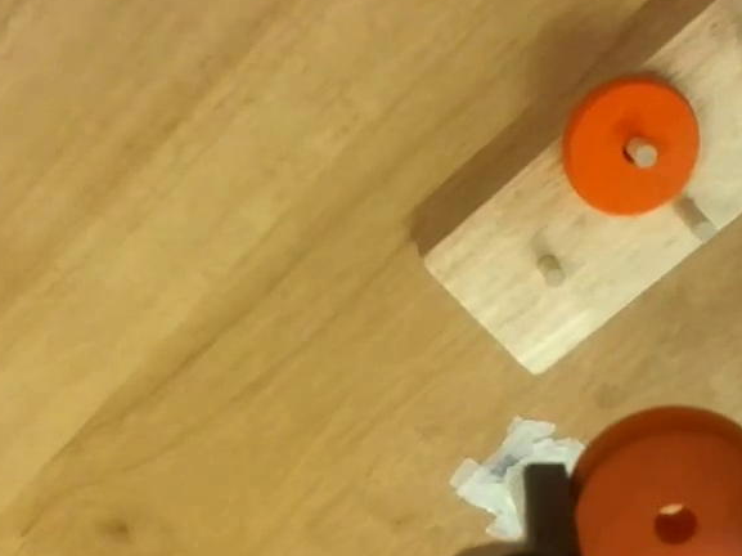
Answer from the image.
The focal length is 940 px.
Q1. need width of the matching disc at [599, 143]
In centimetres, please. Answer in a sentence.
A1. The real-world width of the matching disc at [599, 143] is close to 3.7 cm.

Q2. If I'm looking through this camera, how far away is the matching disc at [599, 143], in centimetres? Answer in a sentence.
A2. Relative to the camera, the matching disc at [599, 143] sits at a depth of 25.2 cm.

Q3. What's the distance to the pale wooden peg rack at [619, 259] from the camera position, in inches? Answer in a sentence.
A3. In this image, the depth of the pale wooden peg rack at [619, 259] is roughly 11.0 in.

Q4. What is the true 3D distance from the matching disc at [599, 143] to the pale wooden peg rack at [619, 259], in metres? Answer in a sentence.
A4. As the crow flies, the matching disc at [599, 143] to the pale wooden peg rack at [619, 259] is 0.040 m.

